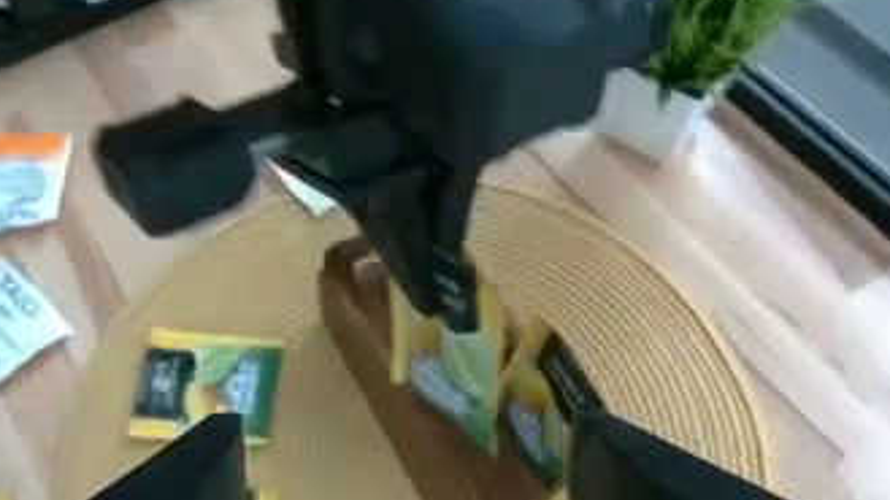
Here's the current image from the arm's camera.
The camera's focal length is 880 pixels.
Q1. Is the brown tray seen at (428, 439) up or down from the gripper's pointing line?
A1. down

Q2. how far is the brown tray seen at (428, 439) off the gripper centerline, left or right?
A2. 0.031 metres right

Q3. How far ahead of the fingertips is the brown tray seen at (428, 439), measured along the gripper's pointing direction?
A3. approximately 0.278 metres

